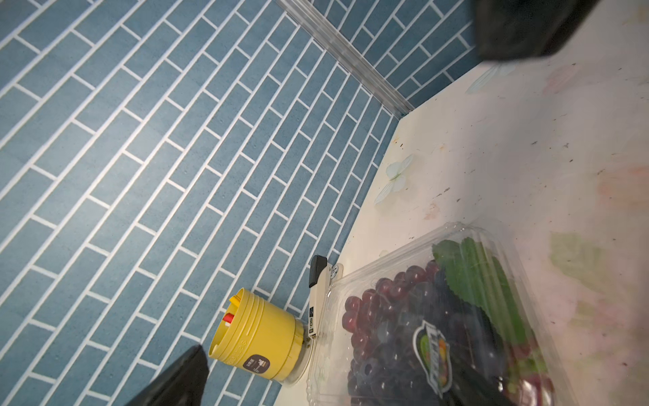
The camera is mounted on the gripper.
(1) how long is the thing, the yellow pen cup
[inches]
Solution: 6.4 in
(2) Camera distance of the yellow pen cup? [inches]
Solution: 14.4 in
(3) What depth would a depth sensor at the camera report for the stapler? [inches]
Solution: 16.1 in
